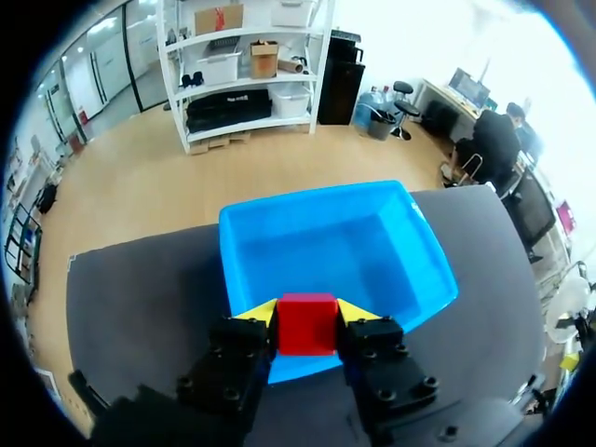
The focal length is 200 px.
Input: The spot at (x=397, y=124) — depth? (Unit: inches) Roughly is fine.
Output: The spot at (x=397, y=124) has a depth from the camera of 69 inches.
Input: how far the red cube at (x=307, y=325) from the spot at (x=306, y=82)
(Unit: inches) Roughly is fine.
Output: The actual distance between the red cube at (x=307, y=325) and the spot at (x=306, y=82) is close to 72 inches.
Input: Of the two, the red cube at (x=307, y=325) and the spot at (x=415, y=272), which is closest to the camera?
Output: In the depth comparison of the red cube at (x=307, y=325) and the spot at (x=415, y=272), the closer one is the red cube at (x=307, y=325).
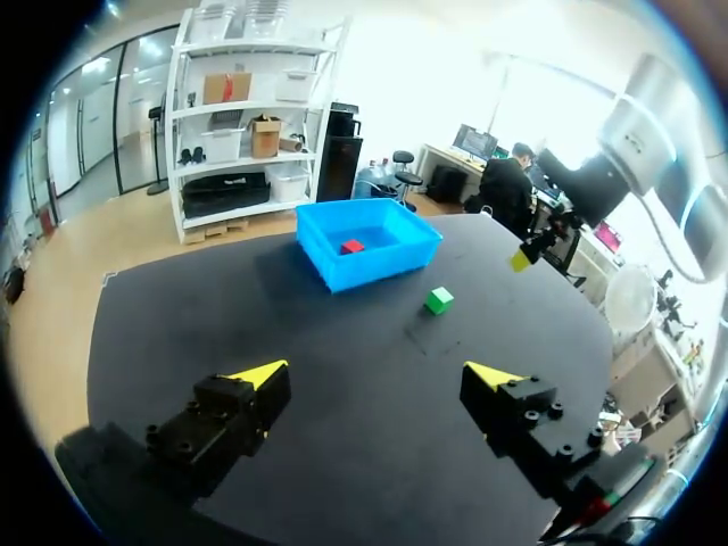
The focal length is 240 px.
Input: The spot at (x=418, y=155) — depth? (Unit: inches) Roughly is fine.
Output: The spot at (x=418, y=155) has a depth from the camera of 101 inches.
Input: how far the spot at (x=441, y=146) from the box at (x=375, y=272)
(Unit: inches) Roughly is fine.
Output: The actual distance between the spot at (x=441, y=146) and the box at (x=375, y=272) is close to 116 inches.
Input: Of the two, the spot at (x=441, y=146) and the green cube at (x=440, y=300), which is closest to the camera?
Output: In the depth comparison of the spot at (x=441, y=146) and the green cube at (x=440, y=300), the closer one is the green cube at (x=440, y=300).
